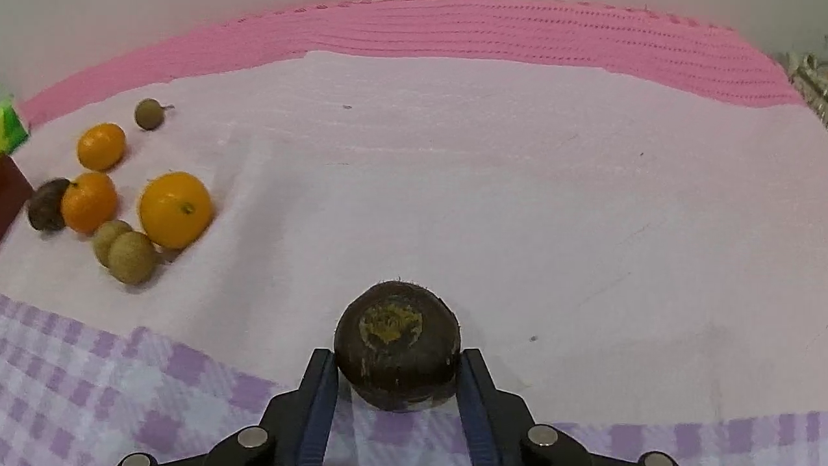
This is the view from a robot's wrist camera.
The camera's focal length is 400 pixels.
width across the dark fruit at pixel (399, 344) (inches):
1.4
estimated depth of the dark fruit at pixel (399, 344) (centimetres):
10.9
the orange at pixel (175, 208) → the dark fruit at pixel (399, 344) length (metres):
0.113
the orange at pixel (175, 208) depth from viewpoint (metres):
0.152
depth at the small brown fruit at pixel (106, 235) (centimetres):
16.0
